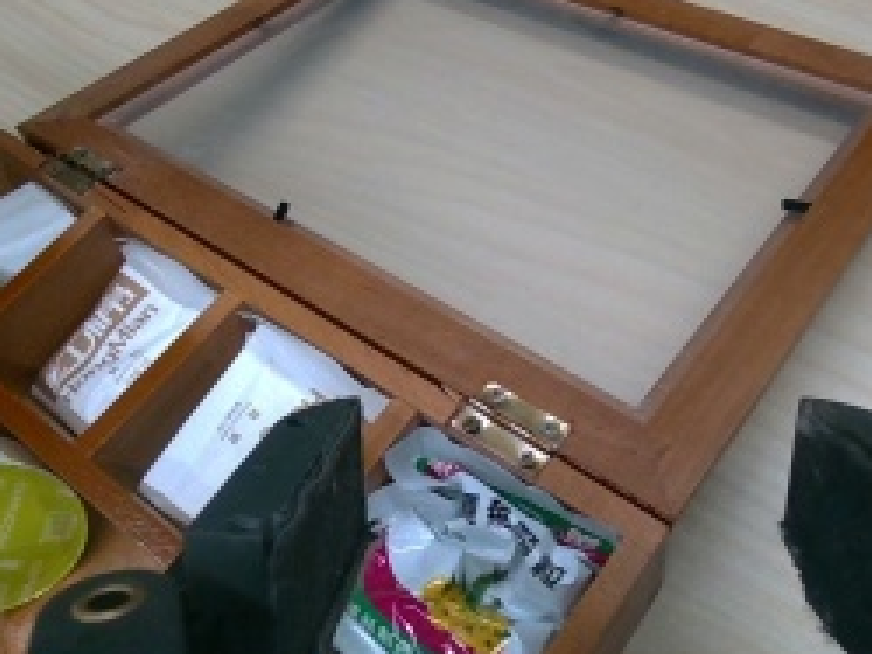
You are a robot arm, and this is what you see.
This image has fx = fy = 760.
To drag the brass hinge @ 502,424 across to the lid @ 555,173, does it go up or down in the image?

up

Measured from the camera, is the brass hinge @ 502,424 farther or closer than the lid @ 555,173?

closer

